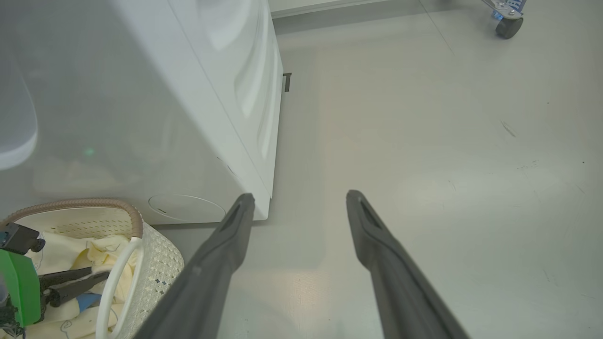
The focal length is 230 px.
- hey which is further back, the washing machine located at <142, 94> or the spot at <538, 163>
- The spot at <538, 163>.
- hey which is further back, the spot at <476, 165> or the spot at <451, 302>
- The spot at <476, 165>.
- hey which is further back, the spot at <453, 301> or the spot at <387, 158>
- The spot at <387, 158>.
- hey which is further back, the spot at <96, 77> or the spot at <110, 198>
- The spot at <110, 198>.
